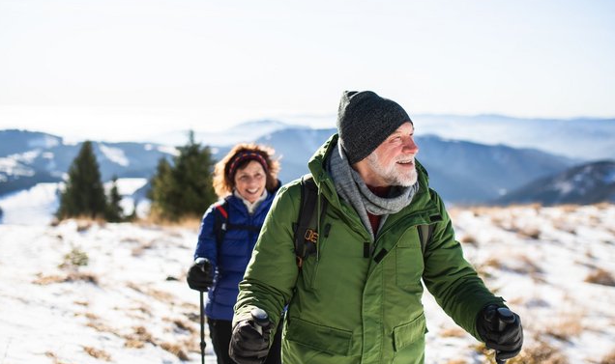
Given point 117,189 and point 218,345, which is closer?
point 218,345

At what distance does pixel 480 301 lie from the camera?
6.94ft

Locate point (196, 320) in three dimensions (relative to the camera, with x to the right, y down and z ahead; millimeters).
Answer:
(-1533, 1916, 6174)

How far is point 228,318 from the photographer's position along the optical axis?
11.3ft

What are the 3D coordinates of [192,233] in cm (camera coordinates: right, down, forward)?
(-313, 140, 1222)

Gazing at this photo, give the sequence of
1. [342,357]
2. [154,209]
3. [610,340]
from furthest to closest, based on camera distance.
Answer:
1. [154,209]
2. [610,340]
3. [342,357]

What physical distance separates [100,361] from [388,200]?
3.59 meters

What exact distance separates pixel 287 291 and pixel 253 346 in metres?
0.33

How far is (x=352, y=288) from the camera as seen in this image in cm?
200

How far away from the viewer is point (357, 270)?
2.00 m

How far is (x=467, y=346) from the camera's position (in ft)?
17.7

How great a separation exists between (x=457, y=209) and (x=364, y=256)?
15833mm

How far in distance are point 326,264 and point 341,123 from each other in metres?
0.73

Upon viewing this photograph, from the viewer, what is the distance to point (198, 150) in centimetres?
1765

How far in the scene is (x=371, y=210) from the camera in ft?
6.76

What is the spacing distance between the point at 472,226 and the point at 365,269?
1211 cm

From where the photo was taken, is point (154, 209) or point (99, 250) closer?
point (99, 250)

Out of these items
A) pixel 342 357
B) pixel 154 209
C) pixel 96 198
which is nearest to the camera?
pixel 342 357

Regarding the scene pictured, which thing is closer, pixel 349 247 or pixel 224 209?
pixel 349 247

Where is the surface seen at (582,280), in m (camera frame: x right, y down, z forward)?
(5.16, 1.85, 8.42)

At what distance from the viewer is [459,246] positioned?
232 cm

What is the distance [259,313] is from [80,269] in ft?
23.7

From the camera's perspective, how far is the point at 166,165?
74.3 ft
